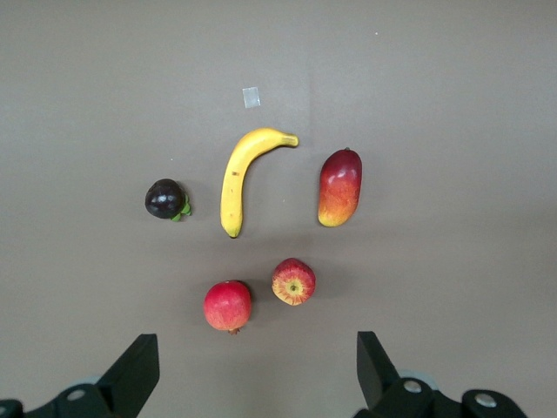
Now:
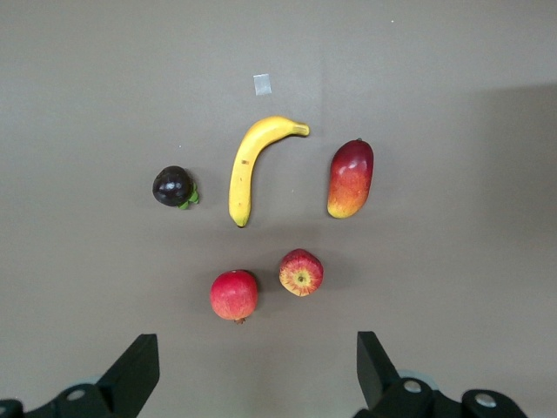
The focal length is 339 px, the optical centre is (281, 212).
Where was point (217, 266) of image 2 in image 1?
[210, 276]
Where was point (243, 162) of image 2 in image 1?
[233, 173]
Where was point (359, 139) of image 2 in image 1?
[347, 149]
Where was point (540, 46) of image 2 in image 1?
[520, 55]
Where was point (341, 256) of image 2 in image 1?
[333, 264]
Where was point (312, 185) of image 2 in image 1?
[302, 194]
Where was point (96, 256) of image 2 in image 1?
[90, 269]
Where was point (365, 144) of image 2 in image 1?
[353, 153]
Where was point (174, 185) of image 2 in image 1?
[166, 197]
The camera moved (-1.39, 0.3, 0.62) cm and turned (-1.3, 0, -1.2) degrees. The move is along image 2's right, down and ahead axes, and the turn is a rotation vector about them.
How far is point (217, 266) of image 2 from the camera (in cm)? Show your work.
Same point in image 1: (210, 276)
Lens distortion: small
With the camera's turn undone = (210, 276) rotated by (1.3, 0, 1.2) degrees = (209, 267)
Parallax in x = 209 - 217 = -8 px, too small to triangulate
Depth ~ 58.0 cm
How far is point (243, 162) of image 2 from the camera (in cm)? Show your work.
Same point in image 1: (233, 173)
Lens distortion: small
With the camera's turn undone = (233, 173) rotated by (1.3, 0, 1.2) degrees = (234, 164)
Parallax in x = 234 - 243 = -9 px, too small to triangulate
Depth ~ 50.9 cm
